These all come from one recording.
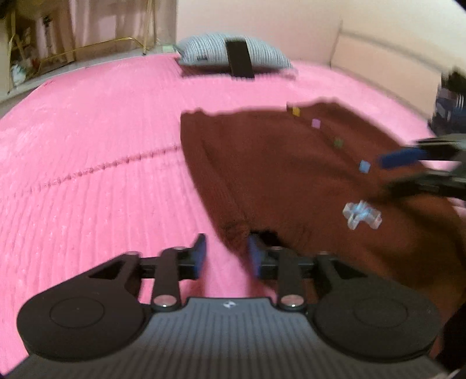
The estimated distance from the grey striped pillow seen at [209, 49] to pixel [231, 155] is 0.53 m.
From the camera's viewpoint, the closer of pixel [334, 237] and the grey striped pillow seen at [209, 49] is pixel [334, 237].
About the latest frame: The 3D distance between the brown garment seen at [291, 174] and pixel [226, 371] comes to 0.25 m.
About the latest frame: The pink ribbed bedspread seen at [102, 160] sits 0.28 m from the camera.
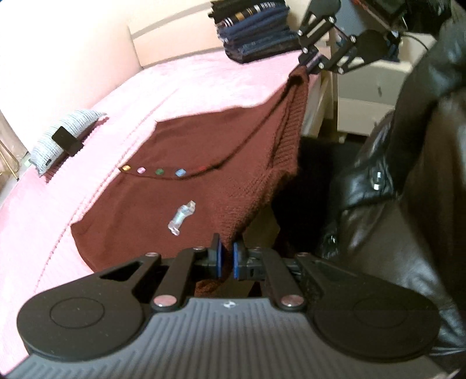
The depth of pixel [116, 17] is 1.27 m.
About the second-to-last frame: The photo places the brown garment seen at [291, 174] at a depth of 0.27 m.
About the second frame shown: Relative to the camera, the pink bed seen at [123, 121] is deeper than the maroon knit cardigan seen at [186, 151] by 0.33 m.
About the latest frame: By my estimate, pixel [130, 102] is 0.98 m from the camera.
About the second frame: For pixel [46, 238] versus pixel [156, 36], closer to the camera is pixel [46, 238].
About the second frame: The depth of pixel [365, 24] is 0.19 m.
